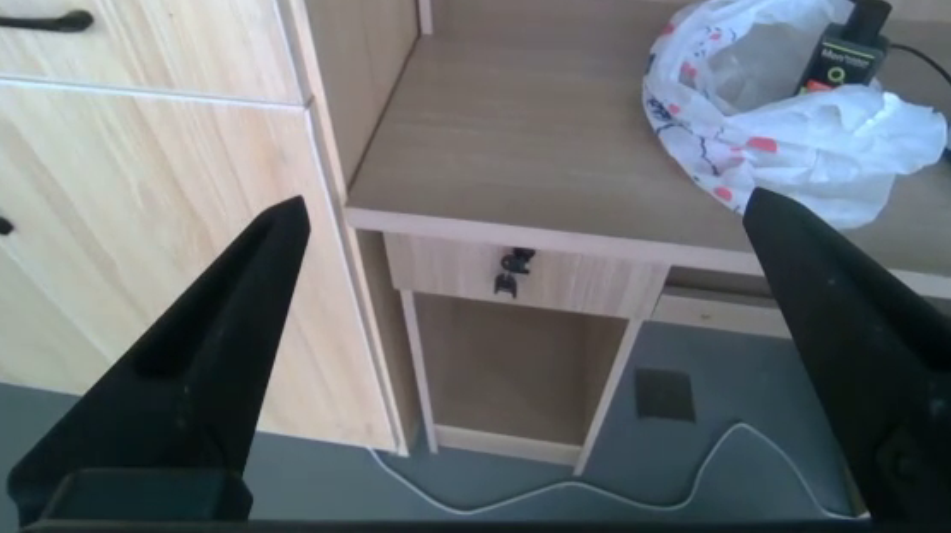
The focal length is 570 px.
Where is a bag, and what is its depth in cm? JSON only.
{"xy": [820, 147], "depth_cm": 47.5}
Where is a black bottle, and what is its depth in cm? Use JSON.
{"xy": [850, 52], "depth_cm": 55.3}
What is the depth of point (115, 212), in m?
0.582
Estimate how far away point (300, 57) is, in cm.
42.9
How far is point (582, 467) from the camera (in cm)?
98.3
